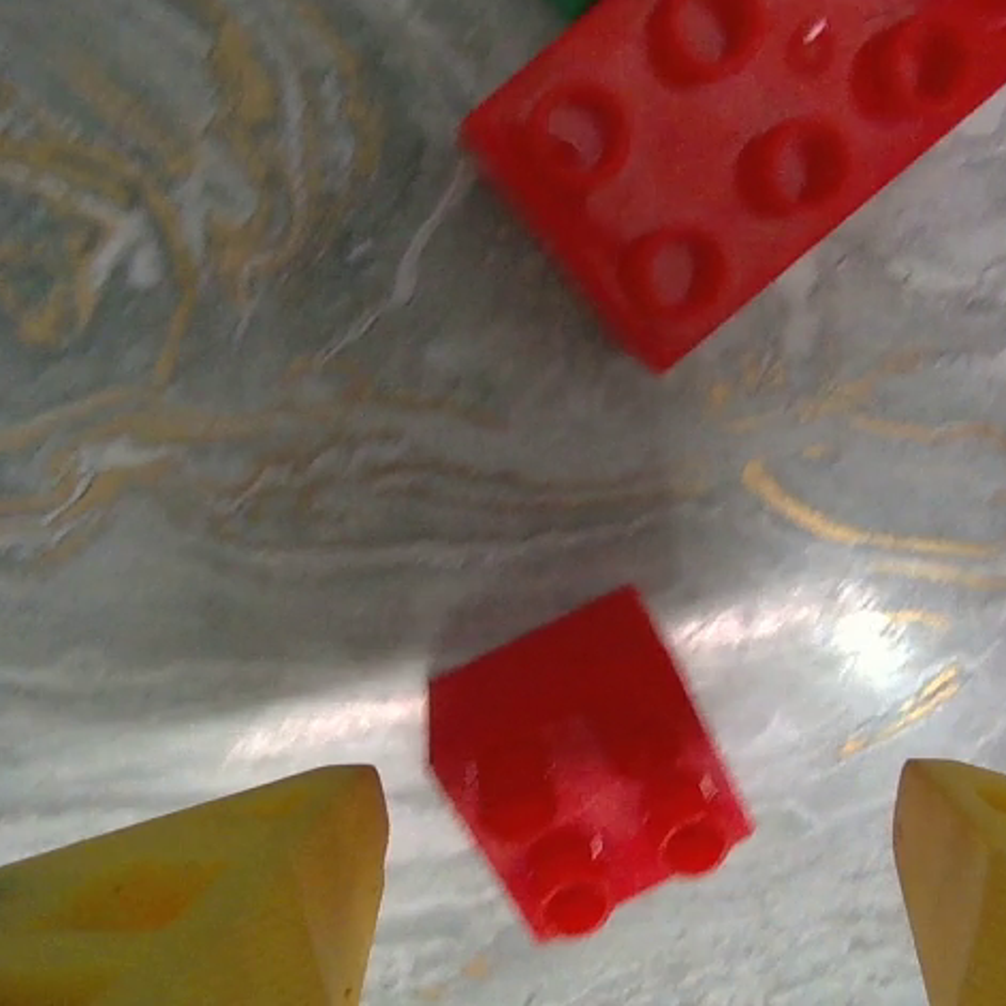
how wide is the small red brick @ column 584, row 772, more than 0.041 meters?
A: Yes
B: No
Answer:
B
